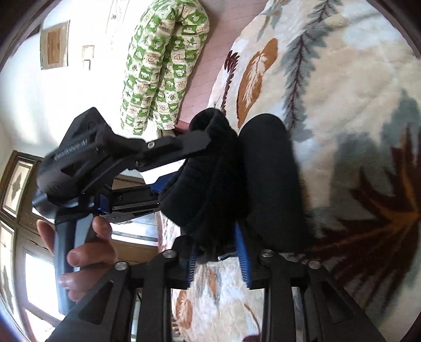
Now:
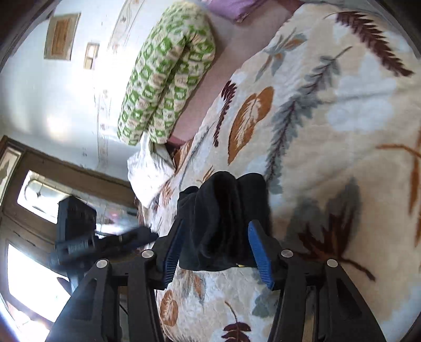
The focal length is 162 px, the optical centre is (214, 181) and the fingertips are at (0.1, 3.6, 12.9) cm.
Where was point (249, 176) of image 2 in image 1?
[261, 118]
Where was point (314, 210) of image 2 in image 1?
[366, 146]
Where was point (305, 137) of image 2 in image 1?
[325, 66]
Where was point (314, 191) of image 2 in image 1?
[357, 121]
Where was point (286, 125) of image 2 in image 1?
[298, 63]
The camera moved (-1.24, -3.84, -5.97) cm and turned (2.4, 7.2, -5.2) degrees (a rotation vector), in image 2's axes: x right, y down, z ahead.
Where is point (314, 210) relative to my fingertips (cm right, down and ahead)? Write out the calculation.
Match in image 1: (366, 146)
Lens distortion: too large to triangulate
Depth by eye ≈ 13.5 cm
Right of the camera ≈ 9.8 cm
Down from the camera ≈ 2.9 cm
From the fingertips = (right, down, depth) − fingertips = (9.8, 2.9, 13.5) − (0.1, 3.6, 12.9) = (9.7, -0.7, 0.6) cm
Would closing now pinch that exact spot? no
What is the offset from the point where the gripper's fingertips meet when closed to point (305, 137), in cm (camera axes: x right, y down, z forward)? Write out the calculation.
Match in image 1: (325, 66)
Lens distortion: too large to triangulate
Depth by eye ≈ 16.6 cm
Right of the camera ≈ 10.7 cm
Down from the camera ≈ -5.1 cm
From the fingertips = (right, down, depth) − fingertips = (10.7, -5.1, 16.6) − (0.1, 3.6, 12.9) = (10.6, -8.7, 3.7) cm
Would closing now pinch that exact spot? no
